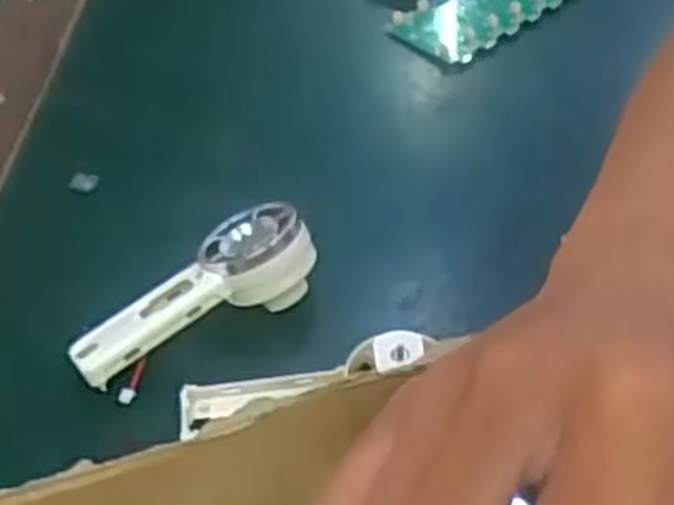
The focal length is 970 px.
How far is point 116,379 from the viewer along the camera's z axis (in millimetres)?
355

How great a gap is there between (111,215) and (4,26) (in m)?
0.142

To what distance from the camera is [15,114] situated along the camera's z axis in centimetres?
47.3

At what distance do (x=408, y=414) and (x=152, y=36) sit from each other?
34.4cm

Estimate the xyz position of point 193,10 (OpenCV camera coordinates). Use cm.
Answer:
(-7.2, -12.6, 53.4)

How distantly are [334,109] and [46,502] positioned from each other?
0.840 ft

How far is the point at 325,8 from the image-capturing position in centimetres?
53.6

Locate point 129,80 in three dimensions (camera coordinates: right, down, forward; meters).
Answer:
(-0.095, -0.081, 0.489)

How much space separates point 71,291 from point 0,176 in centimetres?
7.3

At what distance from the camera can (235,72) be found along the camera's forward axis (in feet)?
1.658

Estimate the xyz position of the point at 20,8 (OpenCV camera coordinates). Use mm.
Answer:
(-153, -121, 526)

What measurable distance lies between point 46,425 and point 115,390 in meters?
0.025

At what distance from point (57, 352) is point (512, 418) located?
0.781 ft

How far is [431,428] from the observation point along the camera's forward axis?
0.206 metres

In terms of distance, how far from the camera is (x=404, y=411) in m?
0.221

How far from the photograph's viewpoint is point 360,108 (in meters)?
0.487

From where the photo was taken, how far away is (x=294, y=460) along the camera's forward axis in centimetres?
30.1

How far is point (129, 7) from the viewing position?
52.0cm
